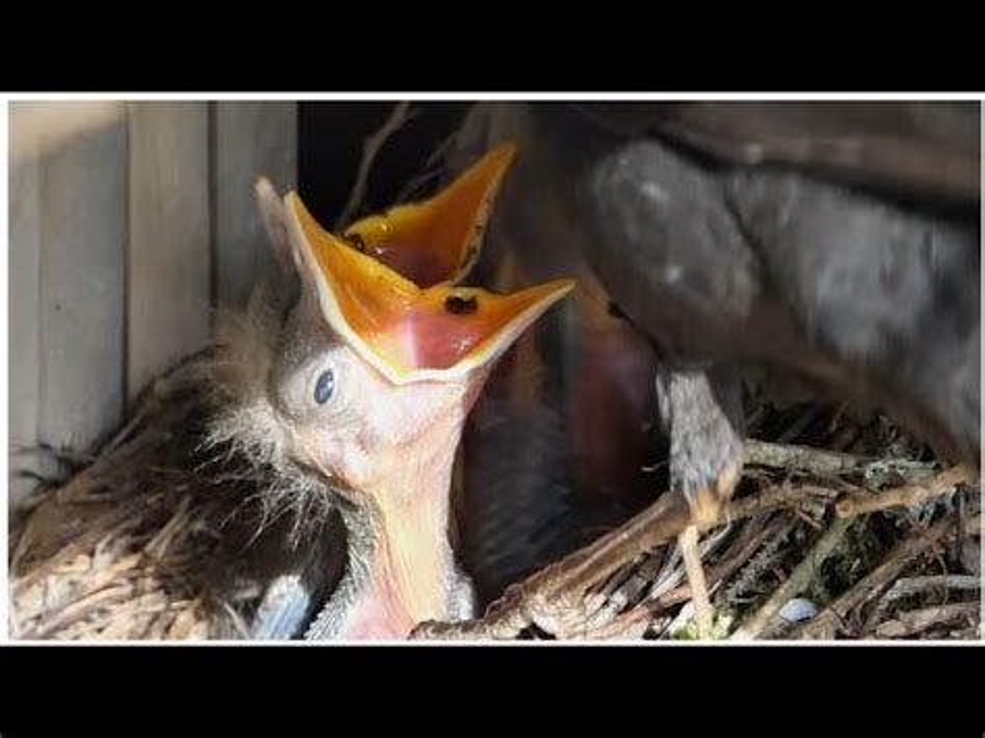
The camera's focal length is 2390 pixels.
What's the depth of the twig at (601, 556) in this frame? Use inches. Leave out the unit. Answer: 11.1
